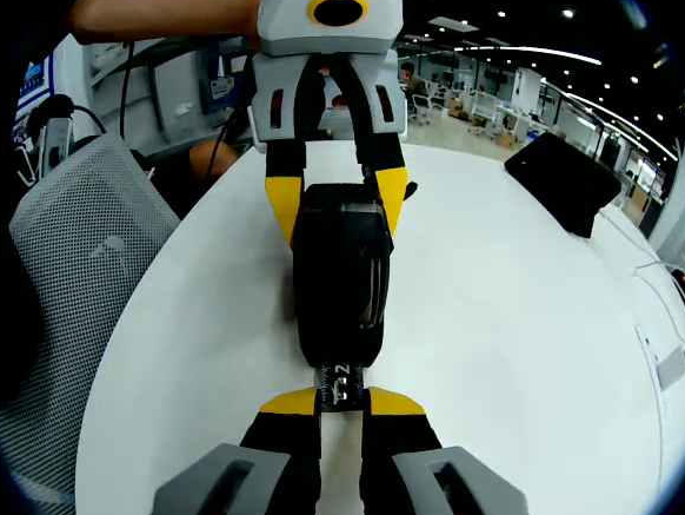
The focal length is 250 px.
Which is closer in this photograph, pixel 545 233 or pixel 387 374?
pixel 387 374

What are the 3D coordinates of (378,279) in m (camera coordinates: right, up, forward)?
(0.015, -0.009, 0.105)

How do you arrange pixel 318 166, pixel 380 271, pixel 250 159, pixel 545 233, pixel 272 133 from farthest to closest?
pixel 250 159
pixel 318 166
pixel 545 233
pixel 272 133
pixel 380 271

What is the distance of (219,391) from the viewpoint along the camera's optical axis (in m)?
0.123

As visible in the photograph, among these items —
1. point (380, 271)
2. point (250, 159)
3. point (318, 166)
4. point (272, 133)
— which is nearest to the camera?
point (380, 271)

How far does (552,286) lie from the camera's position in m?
0.187

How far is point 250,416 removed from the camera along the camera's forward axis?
0.373 feet

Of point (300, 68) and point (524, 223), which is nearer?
point (300, 68)

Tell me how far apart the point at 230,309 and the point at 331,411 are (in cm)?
10.4

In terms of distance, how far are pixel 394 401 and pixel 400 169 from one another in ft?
0.408

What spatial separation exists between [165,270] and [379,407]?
0.726 ft

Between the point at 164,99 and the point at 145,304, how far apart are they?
88.03 inches

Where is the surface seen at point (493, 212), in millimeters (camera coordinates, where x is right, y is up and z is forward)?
(195, 60, 278)

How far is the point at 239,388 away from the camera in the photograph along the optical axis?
126mm

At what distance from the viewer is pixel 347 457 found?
0.327ft

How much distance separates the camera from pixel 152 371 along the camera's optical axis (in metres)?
0.124

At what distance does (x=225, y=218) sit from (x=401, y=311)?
0.210 metres

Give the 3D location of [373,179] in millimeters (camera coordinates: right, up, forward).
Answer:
(18, 46, 142)

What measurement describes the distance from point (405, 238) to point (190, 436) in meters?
0.234

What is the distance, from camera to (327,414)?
0.117 metres

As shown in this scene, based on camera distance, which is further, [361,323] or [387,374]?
[387,374]

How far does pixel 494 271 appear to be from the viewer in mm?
201

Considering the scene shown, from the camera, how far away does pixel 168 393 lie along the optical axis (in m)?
0.115
